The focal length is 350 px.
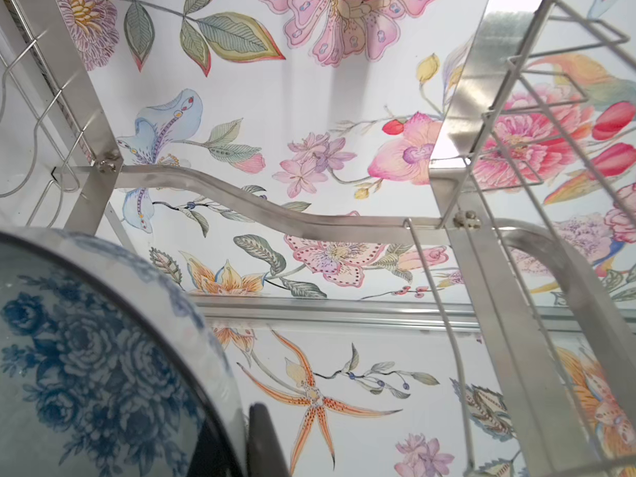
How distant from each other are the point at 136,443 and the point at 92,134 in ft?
0.830

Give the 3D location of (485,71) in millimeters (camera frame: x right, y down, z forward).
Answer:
(99, -99, 245)

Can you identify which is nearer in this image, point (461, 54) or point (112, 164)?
point (112, 164)

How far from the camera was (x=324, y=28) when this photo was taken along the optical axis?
315 mm

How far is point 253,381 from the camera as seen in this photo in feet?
1.896

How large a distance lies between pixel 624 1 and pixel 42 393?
46.2cm

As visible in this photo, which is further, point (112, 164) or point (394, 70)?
point (394, 70)

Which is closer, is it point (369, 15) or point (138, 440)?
point (138, 440)

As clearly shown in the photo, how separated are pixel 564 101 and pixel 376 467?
1.554 feet

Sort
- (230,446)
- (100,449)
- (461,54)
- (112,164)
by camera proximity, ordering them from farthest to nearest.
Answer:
(461,54), (112,164), (100,449), (230,446)

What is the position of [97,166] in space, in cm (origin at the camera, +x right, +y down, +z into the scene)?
(-20.3, -6.3, 27.9)

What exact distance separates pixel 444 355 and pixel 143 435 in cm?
60.0

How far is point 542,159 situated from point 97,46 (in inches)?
19.05

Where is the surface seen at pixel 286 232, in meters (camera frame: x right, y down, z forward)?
(-0.027, -0.005, 0.276)

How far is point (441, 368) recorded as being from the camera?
631 mm

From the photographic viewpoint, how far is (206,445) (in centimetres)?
7.3

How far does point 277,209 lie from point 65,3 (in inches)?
10.04

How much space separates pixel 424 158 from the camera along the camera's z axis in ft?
1.435

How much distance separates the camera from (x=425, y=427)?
57.5 centimetres

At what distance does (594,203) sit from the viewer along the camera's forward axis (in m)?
0.505

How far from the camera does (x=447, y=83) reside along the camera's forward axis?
37.0 cm

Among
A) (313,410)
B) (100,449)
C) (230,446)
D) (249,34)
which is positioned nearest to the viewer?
(230,446)

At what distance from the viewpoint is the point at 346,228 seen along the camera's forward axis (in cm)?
27.0
